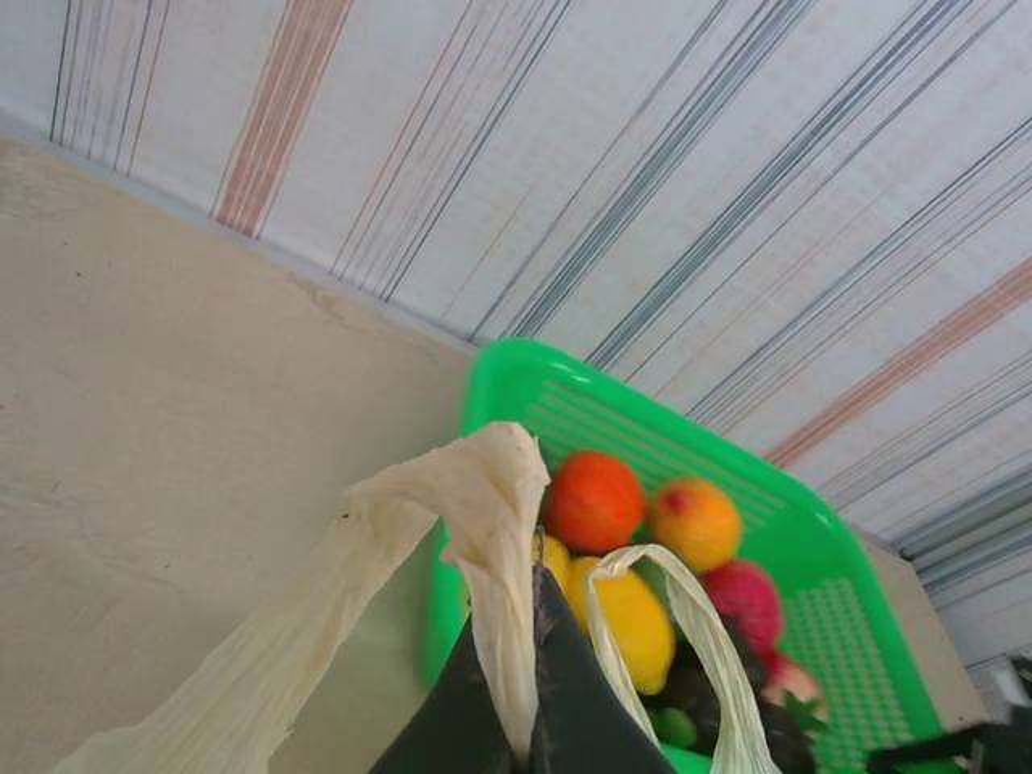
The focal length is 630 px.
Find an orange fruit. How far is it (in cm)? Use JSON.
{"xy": [597, 499], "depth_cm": 43.9}
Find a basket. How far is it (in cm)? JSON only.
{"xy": [844, 636], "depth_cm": 47.9}
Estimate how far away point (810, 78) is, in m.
0.45
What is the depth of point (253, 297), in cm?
46.5
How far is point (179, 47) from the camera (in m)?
0.43
